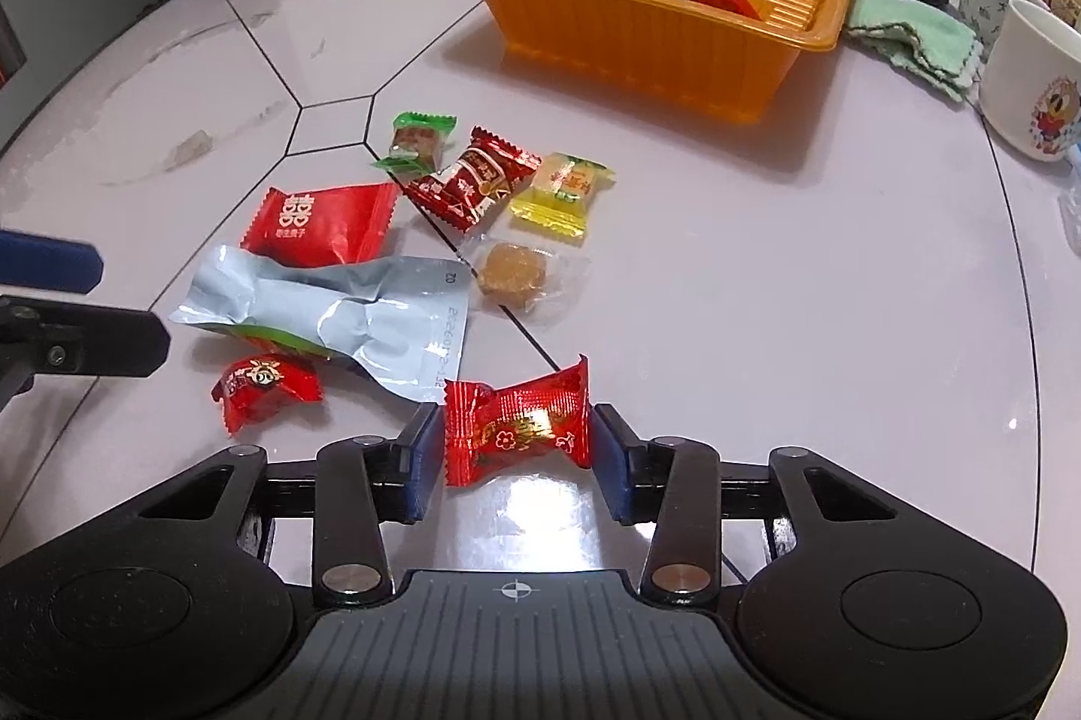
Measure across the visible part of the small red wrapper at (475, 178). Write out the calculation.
Real span ≈ 2.5 cm
Endpoints: (458, 158), (497, 203)
Span in the image = √((497 − 458)² + (203 − 158)²) = 60 px
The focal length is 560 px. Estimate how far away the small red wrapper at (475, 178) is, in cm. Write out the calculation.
Distance = focal length × real span / span in the image = 560 × 2.5 / 60 = 23.3 cm
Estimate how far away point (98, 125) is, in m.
0.33
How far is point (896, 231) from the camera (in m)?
0.22
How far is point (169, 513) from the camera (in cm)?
6.7
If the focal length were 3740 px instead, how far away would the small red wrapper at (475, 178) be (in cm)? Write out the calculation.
Distance = focal length × real span / span in the image = 3740 × 2.5 / 60 = 155.8 cm
